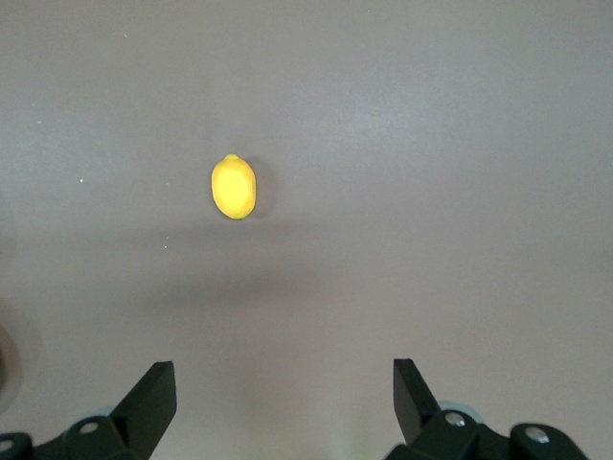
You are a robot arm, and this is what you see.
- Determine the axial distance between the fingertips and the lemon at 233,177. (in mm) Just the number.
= 352
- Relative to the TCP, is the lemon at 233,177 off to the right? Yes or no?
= No.
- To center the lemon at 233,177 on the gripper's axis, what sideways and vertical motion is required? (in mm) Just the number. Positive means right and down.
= (-88, -92)
